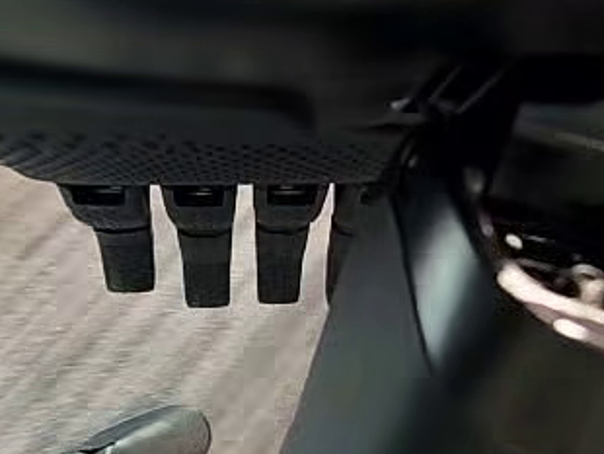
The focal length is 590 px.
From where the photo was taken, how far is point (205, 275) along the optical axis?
0.20 m

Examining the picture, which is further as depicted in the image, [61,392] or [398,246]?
[61,392]

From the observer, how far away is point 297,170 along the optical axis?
80mm

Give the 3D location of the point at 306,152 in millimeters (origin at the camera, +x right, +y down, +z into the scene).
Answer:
(1, -9, 74)

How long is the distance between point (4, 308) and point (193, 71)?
0.60 meters

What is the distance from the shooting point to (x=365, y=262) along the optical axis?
78 mm

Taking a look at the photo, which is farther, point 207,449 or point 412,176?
point 207,449

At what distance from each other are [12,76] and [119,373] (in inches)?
22.98

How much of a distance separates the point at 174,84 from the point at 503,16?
0.03 metres

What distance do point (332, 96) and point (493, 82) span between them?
18mm

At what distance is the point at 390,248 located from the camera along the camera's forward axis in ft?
0.24

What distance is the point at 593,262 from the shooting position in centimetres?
6.9

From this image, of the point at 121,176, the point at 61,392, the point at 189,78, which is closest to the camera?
the point at 189,78

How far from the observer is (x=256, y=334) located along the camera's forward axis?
0.65 metres

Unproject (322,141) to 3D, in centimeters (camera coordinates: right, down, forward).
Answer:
(0.2, -1.0, 7.1)

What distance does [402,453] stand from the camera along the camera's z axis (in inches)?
2.82

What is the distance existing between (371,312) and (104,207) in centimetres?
8.4

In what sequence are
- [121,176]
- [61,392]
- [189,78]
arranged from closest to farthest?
[189,78], [121,176], [61,392]

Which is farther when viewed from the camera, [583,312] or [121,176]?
[121,176]

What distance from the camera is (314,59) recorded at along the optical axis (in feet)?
0.20

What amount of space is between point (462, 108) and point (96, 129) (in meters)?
0.04

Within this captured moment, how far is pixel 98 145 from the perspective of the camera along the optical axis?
0.07 meters

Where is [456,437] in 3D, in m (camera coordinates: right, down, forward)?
(0.018, 0.024, 0.068)
